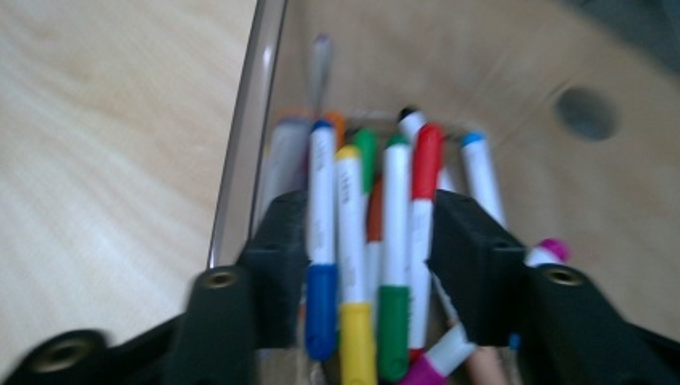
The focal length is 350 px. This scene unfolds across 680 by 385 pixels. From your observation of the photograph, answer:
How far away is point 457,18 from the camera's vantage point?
29.7 cm

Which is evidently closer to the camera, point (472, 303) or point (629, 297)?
point (472, 303)

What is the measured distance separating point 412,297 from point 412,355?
1.16 inches

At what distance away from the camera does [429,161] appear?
208 millimetres

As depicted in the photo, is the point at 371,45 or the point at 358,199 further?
the point at 371,45

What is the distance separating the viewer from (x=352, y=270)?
18.5 centimetres

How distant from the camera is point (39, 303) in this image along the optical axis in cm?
20.1

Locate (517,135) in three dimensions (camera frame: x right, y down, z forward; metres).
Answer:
(0.132, -0.042, 0.258)

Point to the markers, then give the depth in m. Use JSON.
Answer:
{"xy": [392, 223], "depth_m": 0.195}

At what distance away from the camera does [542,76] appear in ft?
0.92

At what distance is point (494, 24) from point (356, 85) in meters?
0.14

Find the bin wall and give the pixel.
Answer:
(268, 79)

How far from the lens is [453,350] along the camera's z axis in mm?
177

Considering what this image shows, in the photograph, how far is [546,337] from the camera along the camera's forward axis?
2.25 inches

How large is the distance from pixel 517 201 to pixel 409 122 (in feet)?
0.30

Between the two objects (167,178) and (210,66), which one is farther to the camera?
(210,66)

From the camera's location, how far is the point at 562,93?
27.5cm

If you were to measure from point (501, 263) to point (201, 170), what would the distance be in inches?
8.27

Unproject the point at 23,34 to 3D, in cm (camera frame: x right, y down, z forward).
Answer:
(-24.4, -12.2, 26.8)
